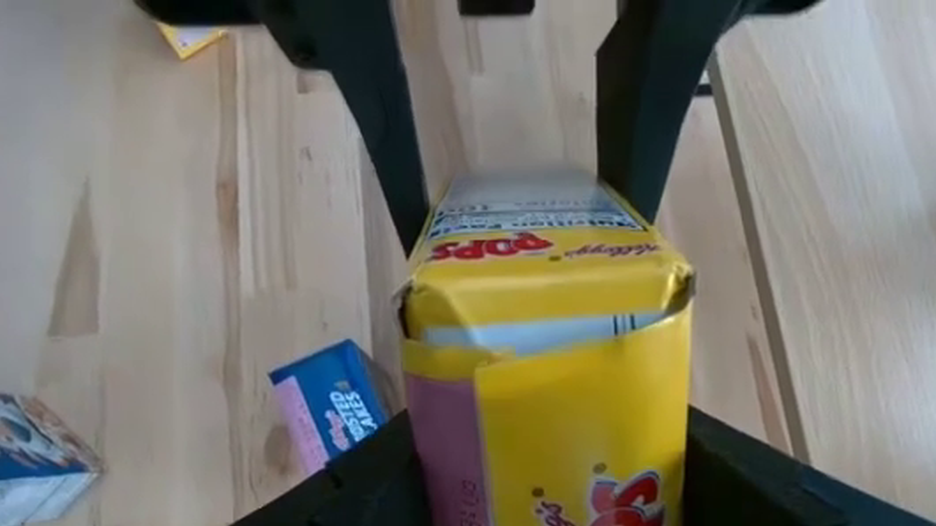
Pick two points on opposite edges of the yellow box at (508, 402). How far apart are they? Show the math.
Real span ≈ 3.7 cm
Opposite edges: (410, 402), (687, 402)
Span in pixels = 687 - 410 = 277 px
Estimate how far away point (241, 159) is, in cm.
42.0
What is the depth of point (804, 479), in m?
0.070
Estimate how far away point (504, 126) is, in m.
0.441
